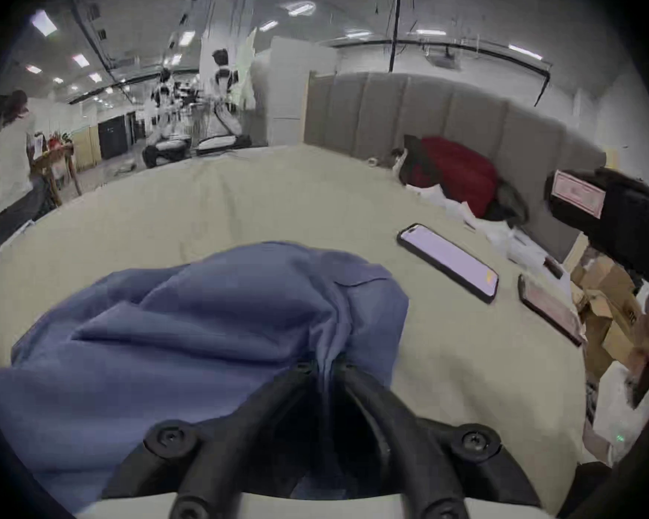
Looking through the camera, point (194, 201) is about 31.8cm away.
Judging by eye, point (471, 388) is 12.1cm from the camera.
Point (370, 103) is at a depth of 58.6cm.
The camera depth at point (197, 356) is 11.0cm.
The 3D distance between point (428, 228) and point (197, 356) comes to 34.3cm.
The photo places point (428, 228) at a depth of 31.5cm.
